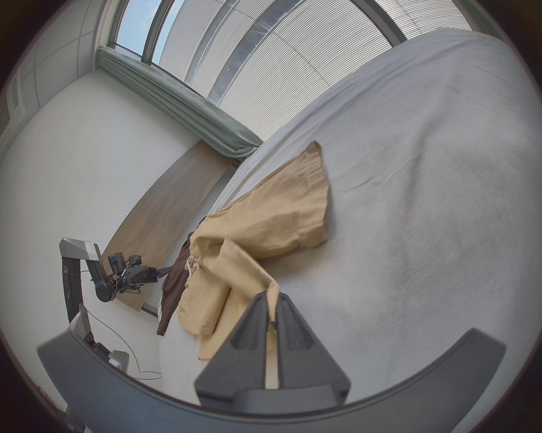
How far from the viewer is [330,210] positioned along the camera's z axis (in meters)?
0.143

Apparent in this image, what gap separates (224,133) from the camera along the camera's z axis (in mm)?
1142

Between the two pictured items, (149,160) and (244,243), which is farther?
(149,160)

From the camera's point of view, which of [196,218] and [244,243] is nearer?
[244,243]

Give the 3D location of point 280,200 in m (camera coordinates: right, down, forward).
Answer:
(0.014, -0.025, 0.221)

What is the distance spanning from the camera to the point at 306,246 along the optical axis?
0.141 m

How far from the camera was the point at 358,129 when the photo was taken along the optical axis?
181mm

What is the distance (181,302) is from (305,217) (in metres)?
0.379

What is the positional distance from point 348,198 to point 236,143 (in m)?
1.310

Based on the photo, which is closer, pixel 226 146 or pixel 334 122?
pixel 334 122

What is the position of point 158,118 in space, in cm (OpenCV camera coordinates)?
(-110.4, -96.9, 103.6)

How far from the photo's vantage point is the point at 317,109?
1.494ft

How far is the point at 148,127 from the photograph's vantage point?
37.89 inches

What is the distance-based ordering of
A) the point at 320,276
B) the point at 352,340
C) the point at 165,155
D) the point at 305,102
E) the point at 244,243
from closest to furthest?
the point at 352,340 → the point at 320,276 → the point at 244,243 → the point at 305,102 → the point at 165,155

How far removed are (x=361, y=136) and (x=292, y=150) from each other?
223mm

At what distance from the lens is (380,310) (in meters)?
0.063

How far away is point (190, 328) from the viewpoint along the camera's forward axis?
0.185 metres

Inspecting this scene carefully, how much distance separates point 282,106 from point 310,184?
44.44 inches

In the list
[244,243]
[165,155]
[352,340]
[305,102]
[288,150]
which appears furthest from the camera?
[165,155]

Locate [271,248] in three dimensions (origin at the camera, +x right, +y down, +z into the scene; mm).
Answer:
(1, 31, 142)

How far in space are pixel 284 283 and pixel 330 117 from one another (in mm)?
387

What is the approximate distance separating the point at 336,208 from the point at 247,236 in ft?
0.310

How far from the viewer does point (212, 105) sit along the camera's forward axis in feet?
3.300
